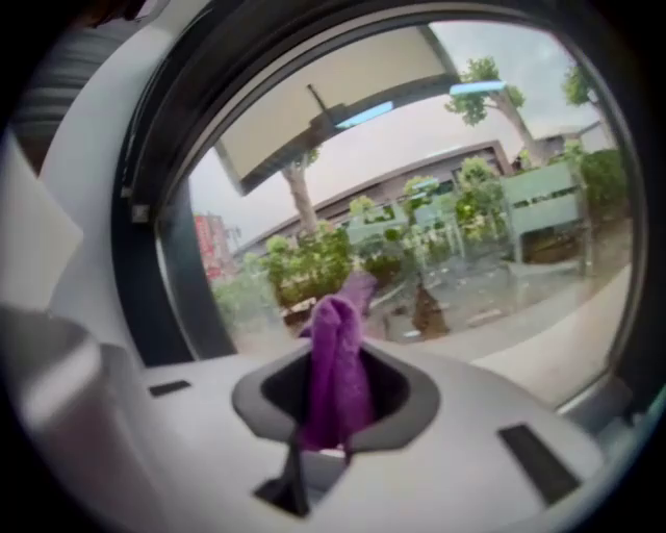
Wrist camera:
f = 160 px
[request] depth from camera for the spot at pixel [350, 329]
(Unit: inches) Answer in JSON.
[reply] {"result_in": 3.6}
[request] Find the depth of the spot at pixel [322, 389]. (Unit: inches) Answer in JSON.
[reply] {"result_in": 2.9}
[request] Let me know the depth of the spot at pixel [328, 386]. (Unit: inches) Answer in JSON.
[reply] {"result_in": 3.0}
